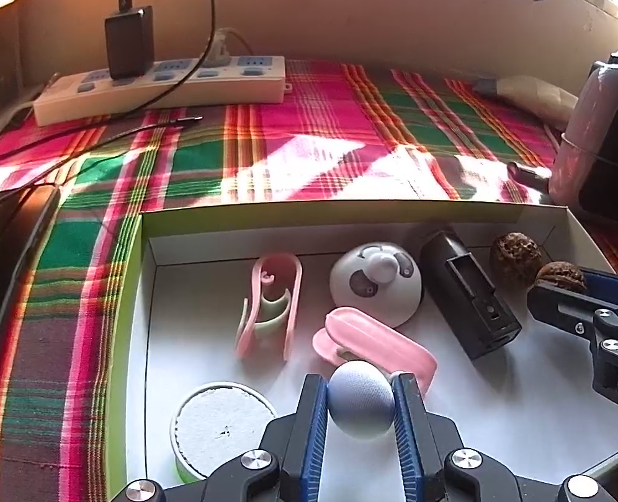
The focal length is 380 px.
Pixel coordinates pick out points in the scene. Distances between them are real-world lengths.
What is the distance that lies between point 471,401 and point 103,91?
0.370 m

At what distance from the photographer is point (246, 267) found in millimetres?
186

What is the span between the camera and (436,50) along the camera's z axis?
445 mm

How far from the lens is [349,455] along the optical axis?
4.97 inches

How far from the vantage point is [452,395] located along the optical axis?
5.74 inches

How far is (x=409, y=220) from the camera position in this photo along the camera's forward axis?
188 mm

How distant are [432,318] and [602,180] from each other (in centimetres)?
18.4

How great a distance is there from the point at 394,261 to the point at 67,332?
15.8 centimetres

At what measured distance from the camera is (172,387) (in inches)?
5.49

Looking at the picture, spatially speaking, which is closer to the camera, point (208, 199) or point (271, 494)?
point (271, 494)

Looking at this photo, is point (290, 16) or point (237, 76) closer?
point (237, 76)

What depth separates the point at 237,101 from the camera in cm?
32.3

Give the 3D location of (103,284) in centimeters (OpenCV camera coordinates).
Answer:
(-10.5, 1.4, 17.4)

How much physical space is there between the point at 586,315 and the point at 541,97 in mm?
377

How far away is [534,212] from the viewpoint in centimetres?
19.8

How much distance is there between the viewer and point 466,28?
1.376 ft

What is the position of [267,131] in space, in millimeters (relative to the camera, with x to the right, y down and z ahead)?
(-34, -93, 288)

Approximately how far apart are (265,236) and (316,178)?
8.0 centimetres

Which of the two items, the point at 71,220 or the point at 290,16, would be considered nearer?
the point at 71,220

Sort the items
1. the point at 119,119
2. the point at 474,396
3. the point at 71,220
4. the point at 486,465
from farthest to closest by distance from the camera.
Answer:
the point at 119,119 > the point at 71,220 > the point at 474,396 > the point at 486,465

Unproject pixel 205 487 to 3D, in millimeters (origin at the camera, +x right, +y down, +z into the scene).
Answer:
(-23, 48, 66)

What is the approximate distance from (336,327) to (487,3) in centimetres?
49.5

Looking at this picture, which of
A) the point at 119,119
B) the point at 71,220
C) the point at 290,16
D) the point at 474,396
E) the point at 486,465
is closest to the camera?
the point at 486,465
